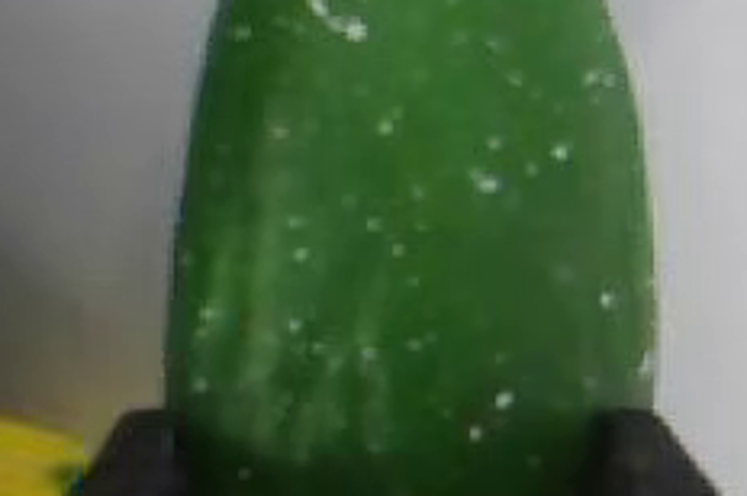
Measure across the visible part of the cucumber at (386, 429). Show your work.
True size: about 2.8 cm
Edge pixels: (186, 426), (589, 433)
Size in pixels = sqrt((589 - 186)^2 + (433 - 426)^2) = 403 px
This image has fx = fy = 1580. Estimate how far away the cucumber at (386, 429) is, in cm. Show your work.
Depth = focal length * true size / size in pixels = 1580 * 2.8 / 403 = 11.0 cm
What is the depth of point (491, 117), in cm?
10.8
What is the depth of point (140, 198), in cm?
19.7
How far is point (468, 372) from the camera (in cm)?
10.6
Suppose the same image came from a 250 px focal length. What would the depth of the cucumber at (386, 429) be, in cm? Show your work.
Depth = focal length * true size / size in pixels = 250 * 2.8 / 403 = 1.7 cm
